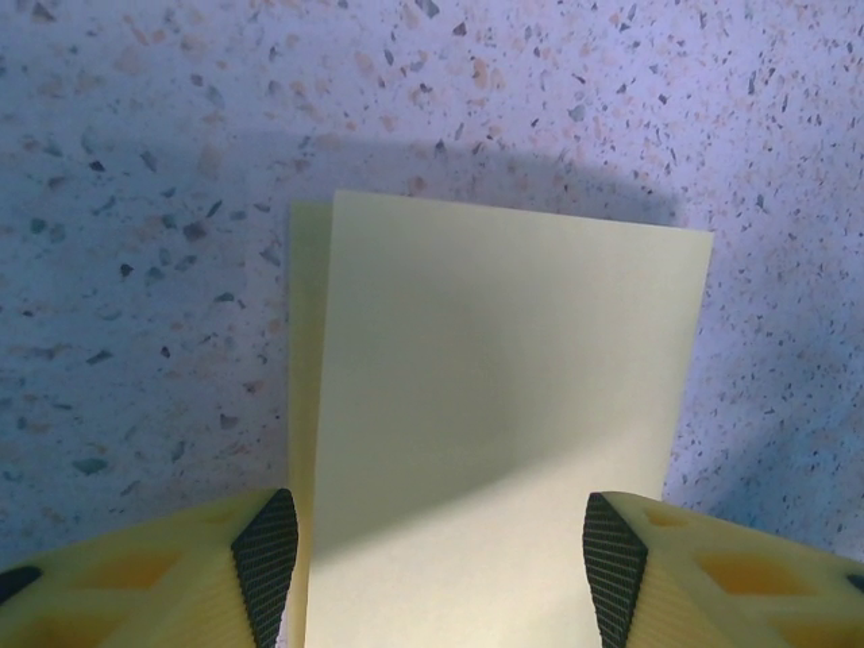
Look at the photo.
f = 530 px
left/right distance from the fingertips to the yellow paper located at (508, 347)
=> Right 1.4 cm.
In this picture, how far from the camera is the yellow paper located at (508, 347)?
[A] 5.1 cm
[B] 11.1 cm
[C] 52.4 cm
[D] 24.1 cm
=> [B]
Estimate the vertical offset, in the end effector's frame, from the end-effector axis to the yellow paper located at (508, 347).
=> Up 1.8 cm.
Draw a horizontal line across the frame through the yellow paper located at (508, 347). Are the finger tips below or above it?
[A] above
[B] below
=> [B]
